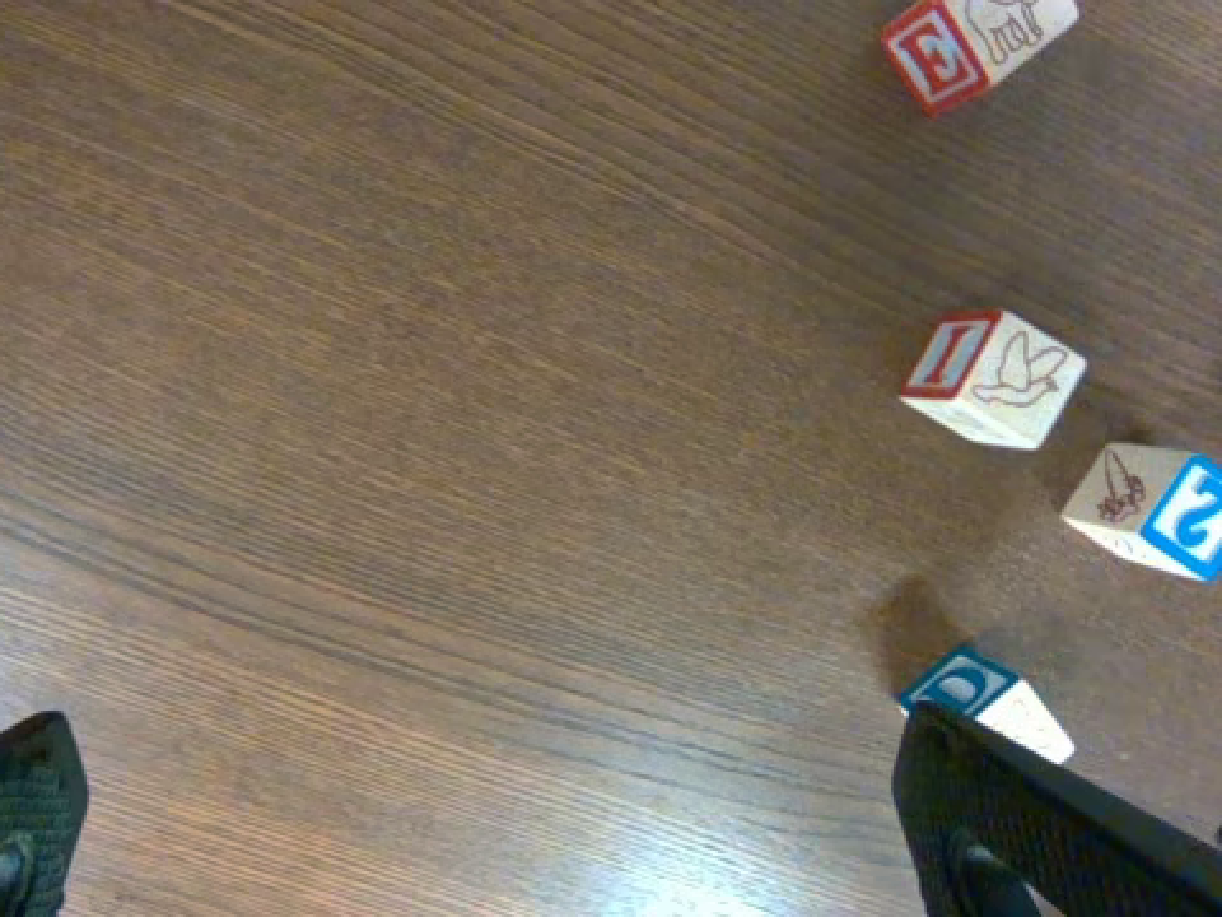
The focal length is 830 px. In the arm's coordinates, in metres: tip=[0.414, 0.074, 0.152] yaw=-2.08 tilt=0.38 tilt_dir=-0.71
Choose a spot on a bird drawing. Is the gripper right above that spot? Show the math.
Bird drawing: at (1029, 368)
Spot straight below the gripper: (450, 524)
Gap right in the image ≈ 0.162 m
Gap up in the image ≈ 0.049 m
Image right, in the arm's axes = (cos(yaw), sin(yaw)) = (cos(-2.08), sin(-2.08)) = (-0.487, -0.873)
Image up, in the arm's axes = (-sin(yaw), cos(yaw)) = (0.873, -0.487)
Move = gap right × image right + gap up × image up = 0.162 × (-0.487, -0.873) + 0.049 × (0.873, -0.487) = (-0.036, -0.165) m
Goal = tip + move = (0.414, 0.074) + (-0.036, -0.165) = (0.378, -0.091) m
Distance to move = √((-0.036)² + (-0.165)²) = 0.169 m
Lined up (within 0.02 m)? 0.169 ≥ 0.02, so no
